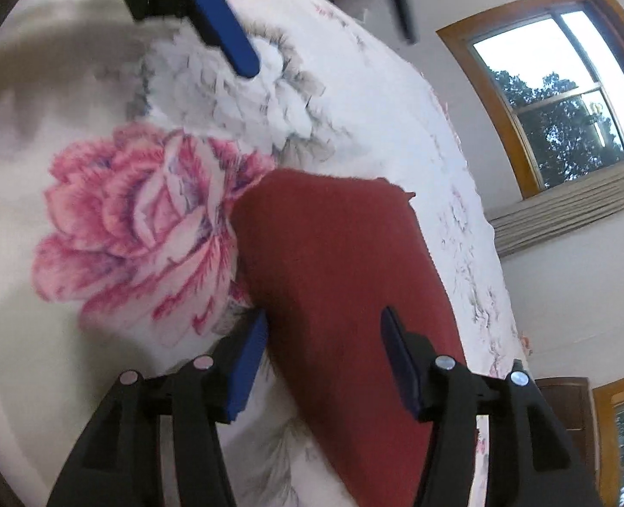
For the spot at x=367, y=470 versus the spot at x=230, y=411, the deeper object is the spot at x=367, y=470.
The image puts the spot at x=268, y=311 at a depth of 12.7 cm.
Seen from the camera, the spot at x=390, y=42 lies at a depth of 152.5 cm.
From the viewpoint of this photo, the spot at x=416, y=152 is 52.0 cm away.
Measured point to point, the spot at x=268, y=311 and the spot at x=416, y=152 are 53.2 cm apart.
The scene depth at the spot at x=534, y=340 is 143.7 cm.
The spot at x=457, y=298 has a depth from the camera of 45.7 cm.
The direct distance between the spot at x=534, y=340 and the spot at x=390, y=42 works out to 266.4 cm.
